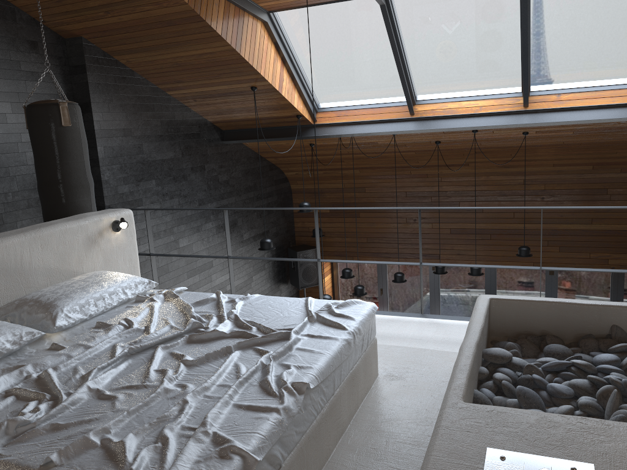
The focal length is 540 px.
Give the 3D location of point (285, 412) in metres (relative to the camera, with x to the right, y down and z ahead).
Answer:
(-0.10, 0.64, 1.94)

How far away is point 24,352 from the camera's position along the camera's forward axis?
2.62 metres

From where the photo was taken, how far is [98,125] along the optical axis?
5.51m

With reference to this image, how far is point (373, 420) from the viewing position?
2.62 meters

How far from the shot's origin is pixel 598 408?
7.29ft

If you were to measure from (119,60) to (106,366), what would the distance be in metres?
4.34

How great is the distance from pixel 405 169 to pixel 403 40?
3030 mm

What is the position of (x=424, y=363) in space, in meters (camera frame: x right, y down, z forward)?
(0.65, 0.76, 3.19)

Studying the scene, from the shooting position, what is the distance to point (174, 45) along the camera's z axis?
5.34 metres

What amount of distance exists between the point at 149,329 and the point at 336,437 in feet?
3.60

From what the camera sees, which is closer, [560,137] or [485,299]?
[485,299]

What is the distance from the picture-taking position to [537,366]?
8.44 ft

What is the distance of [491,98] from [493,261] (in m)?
3.29

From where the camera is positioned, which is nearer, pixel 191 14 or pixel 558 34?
pixel 191 14

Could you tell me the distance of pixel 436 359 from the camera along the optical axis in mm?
3234

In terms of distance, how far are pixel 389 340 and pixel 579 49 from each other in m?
3.81

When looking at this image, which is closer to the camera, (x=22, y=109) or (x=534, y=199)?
(x=22, y=109)

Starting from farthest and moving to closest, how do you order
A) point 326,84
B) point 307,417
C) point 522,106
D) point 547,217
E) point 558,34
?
point 547,217, point 326,84, point 522,106, point 558,34, point 307,417

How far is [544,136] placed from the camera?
6.95 meters

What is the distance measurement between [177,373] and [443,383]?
1459 millimetres

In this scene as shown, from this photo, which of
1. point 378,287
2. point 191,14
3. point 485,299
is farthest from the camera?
point 378,287

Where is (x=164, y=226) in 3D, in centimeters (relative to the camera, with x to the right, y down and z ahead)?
(-179, -9, 652)

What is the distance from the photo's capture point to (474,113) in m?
6.40
